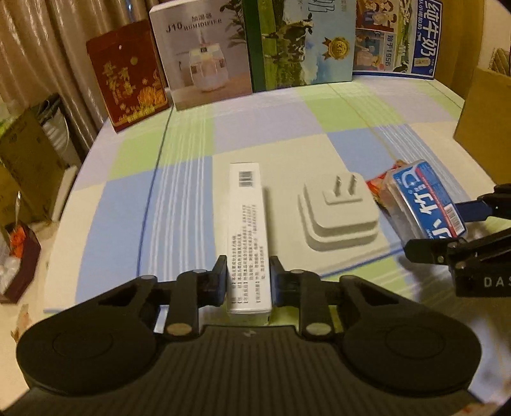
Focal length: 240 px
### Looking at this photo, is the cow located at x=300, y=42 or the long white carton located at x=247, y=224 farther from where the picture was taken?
The cow.

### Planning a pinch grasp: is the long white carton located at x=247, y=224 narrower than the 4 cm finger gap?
Yep.

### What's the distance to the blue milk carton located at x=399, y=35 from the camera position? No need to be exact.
33 cm.

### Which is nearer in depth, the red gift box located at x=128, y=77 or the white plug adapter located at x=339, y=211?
The white plug adapter.

